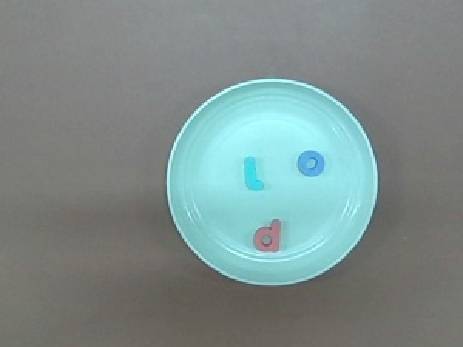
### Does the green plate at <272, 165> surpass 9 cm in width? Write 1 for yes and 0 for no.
1

